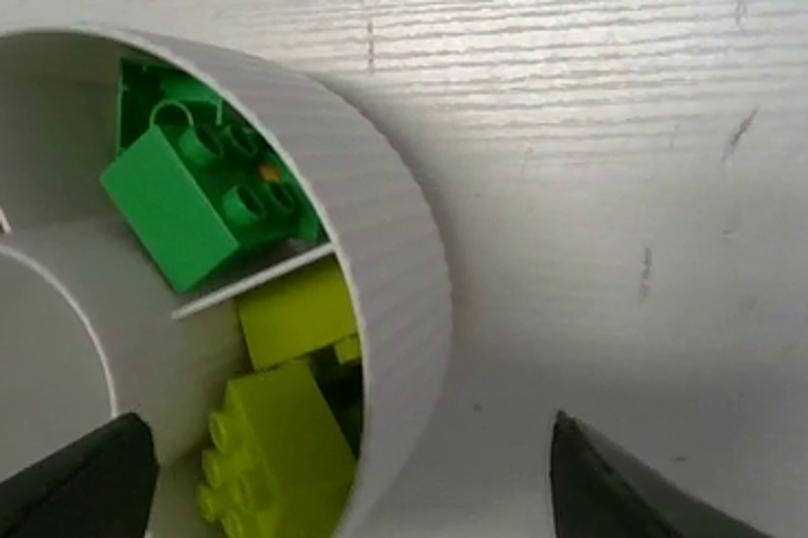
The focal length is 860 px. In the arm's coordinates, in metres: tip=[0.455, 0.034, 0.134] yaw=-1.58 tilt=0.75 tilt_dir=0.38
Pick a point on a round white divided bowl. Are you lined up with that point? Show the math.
Round white divided bowl: at (409, 306)
Going straight down, the gripper lands at: (499, 322)
Offset right in the picture ≈ -0.007 m
Offset up in the picture ≈ 0.014 m
Picture right, in the arm's axes = (cos(yaw), sin(yaw)) = (cos(-1.58), sin(-1.58)) = (-0.009, -1.000)
Picture up, in the arm's axes = (-sin(yaw), cos(yaw)) = (1.000, -0.009)
Move = offset right * picture right + offset up * picture up = -0.007 * (-0.009, -1.000) + 0.014 * (1.000, -0.009) = (0.014, 0.007) m
New position = tip + move = (0.455, 0.034) + (0.014, 0.007) = (0.469, 0.041) m
Length of the move = sqrt(0.014^2 + 0.007^2) = 0.016 m
Lined up (within 0.02 m)? 0.016 < 0.02, so yes
